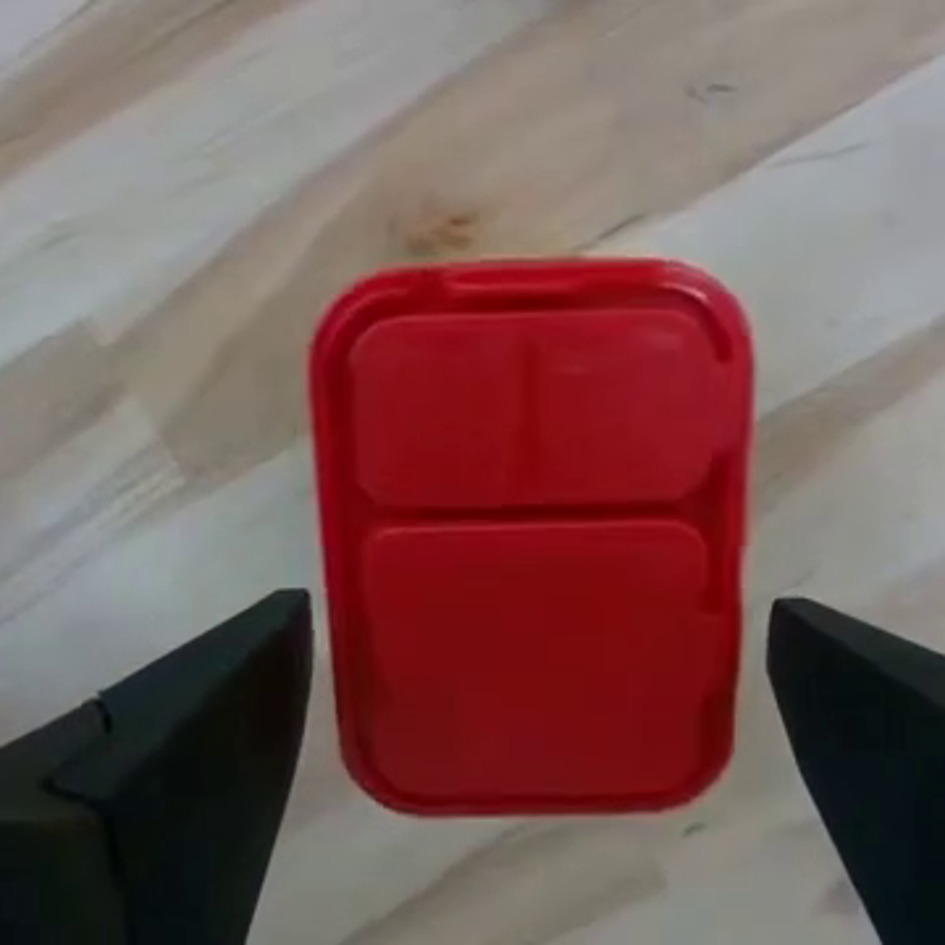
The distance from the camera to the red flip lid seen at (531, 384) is 9.5 cm.
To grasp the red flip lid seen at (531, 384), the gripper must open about 4.9 cm.
